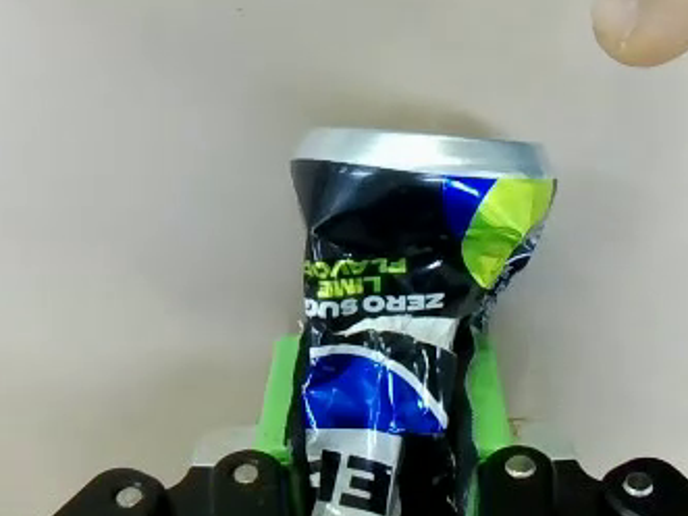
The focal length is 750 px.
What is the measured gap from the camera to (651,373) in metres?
0.175

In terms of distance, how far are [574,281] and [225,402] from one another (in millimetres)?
85

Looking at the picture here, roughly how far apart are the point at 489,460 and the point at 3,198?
0.122m

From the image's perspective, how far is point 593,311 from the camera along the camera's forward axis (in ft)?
0.564

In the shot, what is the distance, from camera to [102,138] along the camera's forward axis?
0.531 ft

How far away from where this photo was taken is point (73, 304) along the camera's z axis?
0.166 meters

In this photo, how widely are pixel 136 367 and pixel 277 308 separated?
3.6cm

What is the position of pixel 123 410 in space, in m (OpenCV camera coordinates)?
(-0.051, 0.036, 0.169)

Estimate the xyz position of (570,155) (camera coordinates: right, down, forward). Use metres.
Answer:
(0.052, -0.023, 0.167)

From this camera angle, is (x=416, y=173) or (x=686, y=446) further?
(x=686, y=446)

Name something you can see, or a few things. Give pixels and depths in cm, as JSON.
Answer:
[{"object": "dark printed can", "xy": [408, 271], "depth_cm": 12.6}]

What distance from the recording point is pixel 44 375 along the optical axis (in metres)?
0.168

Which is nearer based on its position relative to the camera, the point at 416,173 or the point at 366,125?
the point at 416,173

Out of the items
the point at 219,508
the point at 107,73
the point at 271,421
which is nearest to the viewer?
the point at 219,508

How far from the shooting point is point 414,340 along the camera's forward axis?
0.126m

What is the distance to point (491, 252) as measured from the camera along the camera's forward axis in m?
0.126

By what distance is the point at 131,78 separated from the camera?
0.527 ft

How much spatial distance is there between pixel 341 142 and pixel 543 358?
0.081 meters
